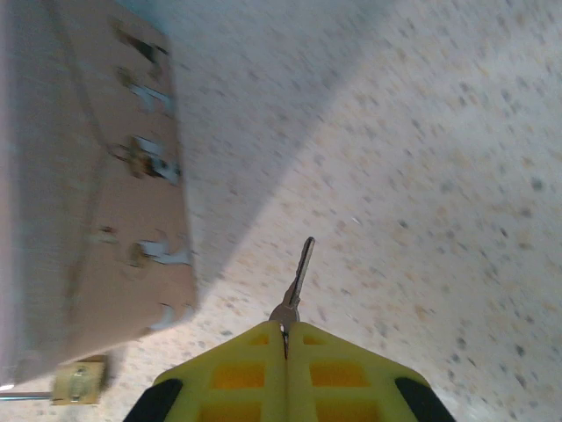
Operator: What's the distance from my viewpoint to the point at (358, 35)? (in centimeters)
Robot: Close to 15 cm.
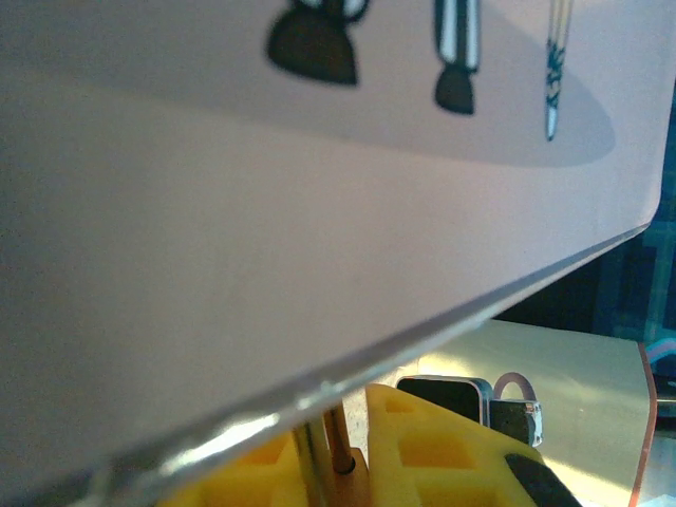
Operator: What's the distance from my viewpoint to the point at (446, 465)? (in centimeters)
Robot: Close to 7 cm.
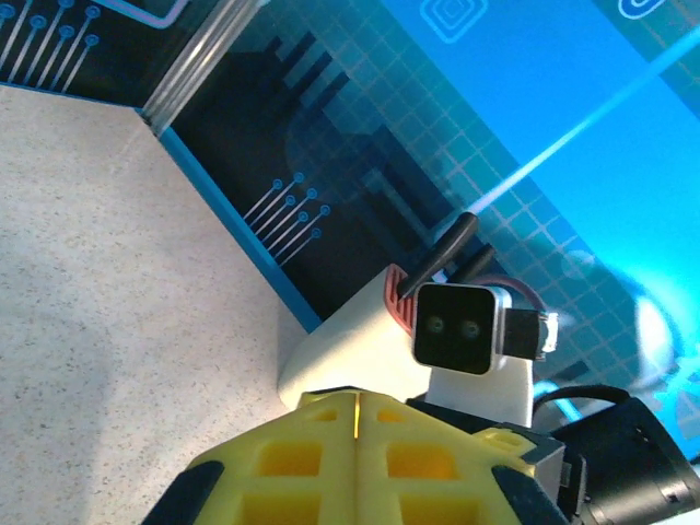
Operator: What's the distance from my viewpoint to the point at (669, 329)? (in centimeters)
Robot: Close to 58 cm.
